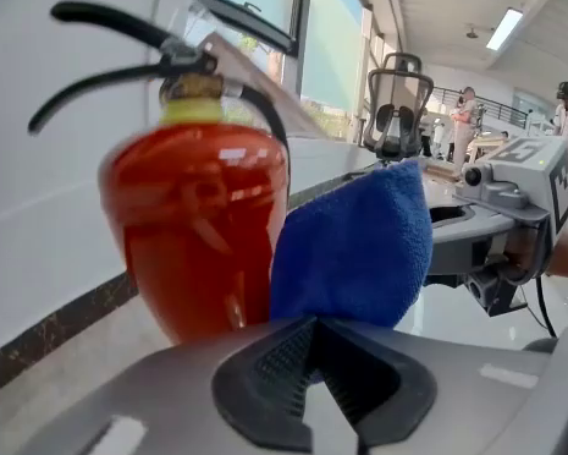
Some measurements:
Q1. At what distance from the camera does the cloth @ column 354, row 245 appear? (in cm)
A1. ~9.7 cm

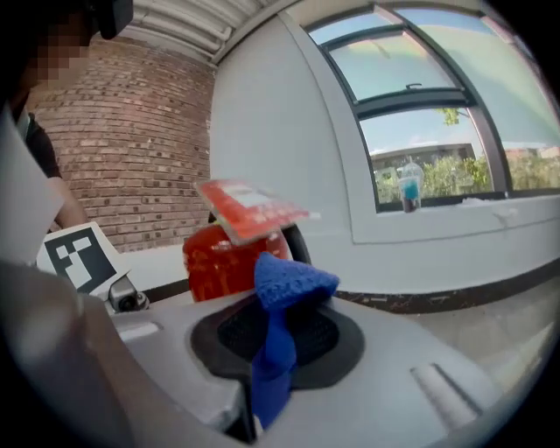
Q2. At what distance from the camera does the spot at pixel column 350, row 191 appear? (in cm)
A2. ~45.5 cm

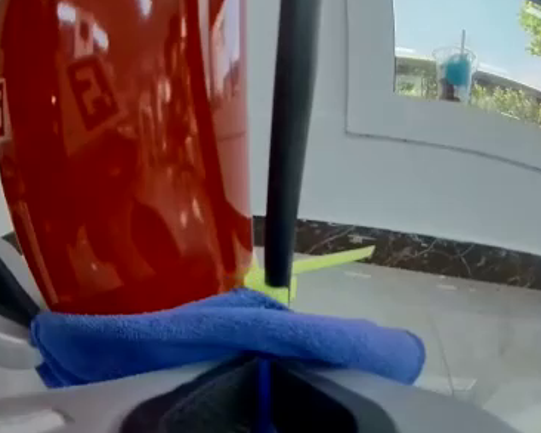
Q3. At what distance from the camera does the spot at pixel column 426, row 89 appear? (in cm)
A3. ~37.8 cm

